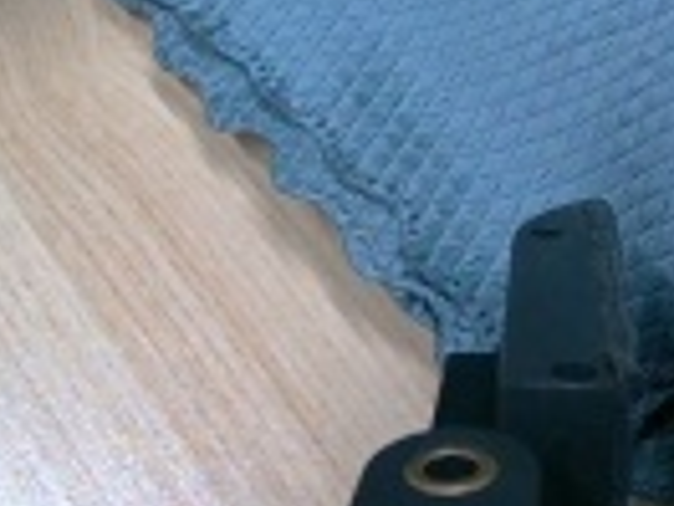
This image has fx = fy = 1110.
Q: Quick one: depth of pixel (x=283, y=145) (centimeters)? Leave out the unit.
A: 12.5
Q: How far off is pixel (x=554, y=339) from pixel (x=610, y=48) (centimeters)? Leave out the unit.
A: 5.4
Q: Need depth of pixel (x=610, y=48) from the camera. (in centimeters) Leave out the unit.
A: 11.8
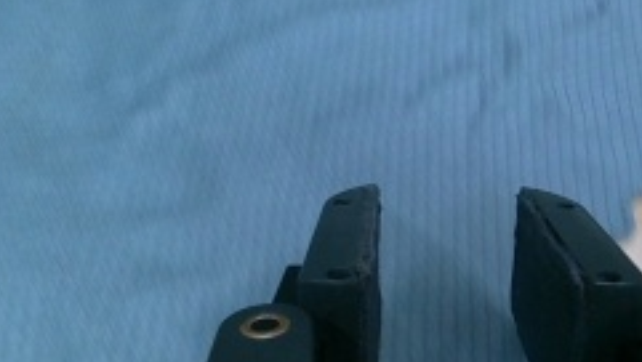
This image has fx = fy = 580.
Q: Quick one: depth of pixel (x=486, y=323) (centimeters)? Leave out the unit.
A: 11.0
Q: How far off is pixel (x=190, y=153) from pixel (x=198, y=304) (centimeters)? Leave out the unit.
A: 3.8
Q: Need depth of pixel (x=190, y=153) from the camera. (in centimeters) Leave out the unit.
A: 14.1
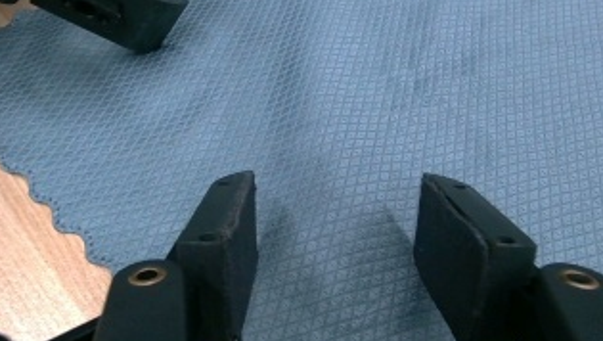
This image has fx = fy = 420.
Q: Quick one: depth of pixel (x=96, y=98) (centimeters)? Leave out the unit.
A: 13.7
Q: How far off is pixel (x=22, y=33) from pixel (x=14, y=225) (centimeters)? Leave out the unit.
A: 8.0
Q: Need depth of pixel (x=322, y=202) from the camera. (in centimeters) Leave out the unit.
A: 11.6
